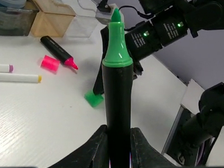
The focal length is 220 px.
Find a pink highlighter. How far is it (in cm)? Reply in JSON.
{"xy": [57, 50], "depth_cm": 44.8}
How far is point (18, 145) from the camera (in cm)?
30.2
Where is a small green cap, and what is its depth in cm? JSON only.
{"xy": [92, 98], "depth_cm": 42.7}
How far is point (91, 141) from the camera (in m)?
0.109
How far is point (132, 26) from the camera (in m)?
0.755
